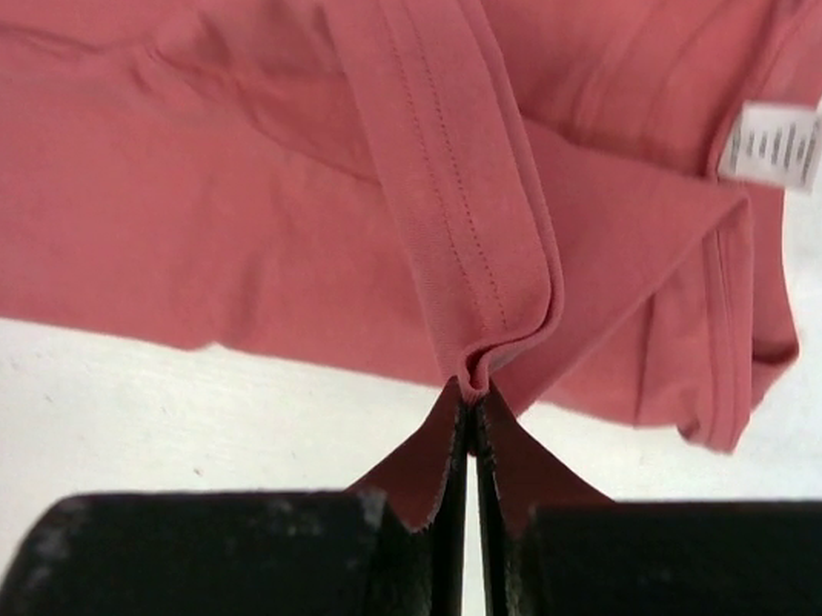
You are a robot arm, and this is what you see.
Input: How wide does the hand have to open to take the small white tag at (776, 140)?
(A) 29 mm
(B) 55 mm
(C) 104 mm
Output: A
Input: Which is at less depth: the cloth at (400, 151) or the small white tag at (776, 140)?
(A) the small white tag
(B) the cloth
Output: B
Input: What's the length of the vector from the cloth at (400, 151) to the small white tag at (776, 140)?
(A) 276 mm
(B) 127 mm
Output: B
